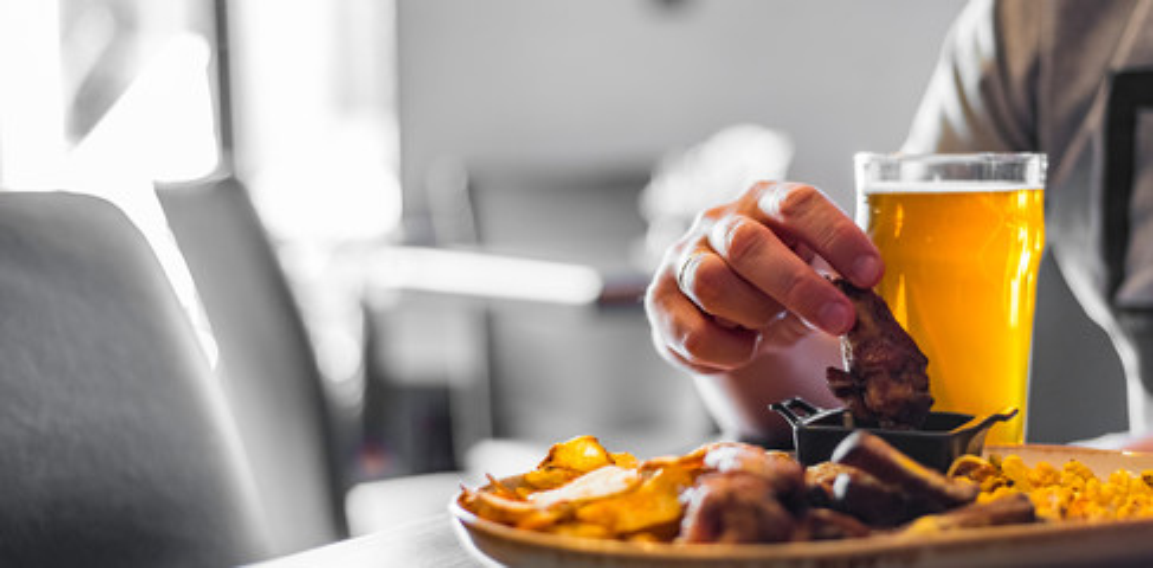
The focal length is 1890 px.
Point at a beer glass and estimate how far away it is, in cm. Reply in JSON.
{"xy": [962, 268], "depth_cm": 94.6}
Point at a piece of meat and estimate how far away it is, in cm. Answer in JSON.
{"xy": [879, 368], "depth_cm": 79.2}
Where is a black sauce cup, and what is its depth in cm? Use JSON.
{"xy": [912, 443], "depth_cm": 75.1}
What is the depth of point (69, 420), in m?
0.997
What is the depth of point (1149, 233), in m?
1.315
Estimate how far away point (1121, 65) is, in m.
1.326
